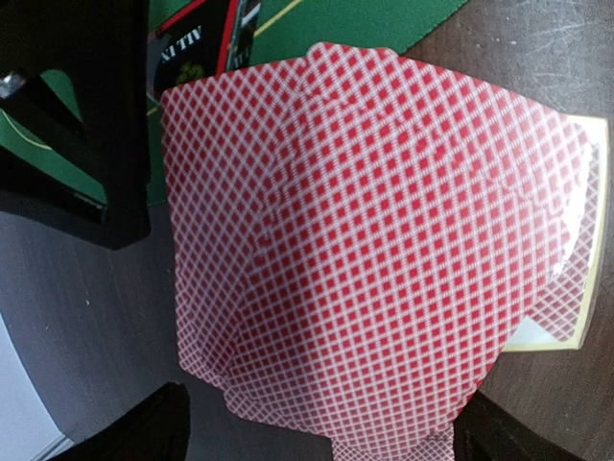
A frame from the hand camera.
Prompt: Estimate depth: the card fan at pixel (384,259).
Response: 7.6 cm

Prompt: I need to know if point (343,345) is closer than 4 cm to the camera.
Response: nope

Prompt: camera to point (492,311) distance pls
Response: 6.9 cm

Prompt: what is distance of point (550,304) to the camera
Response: 6.8 cm

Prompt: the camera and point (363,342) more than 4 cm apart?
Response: yep

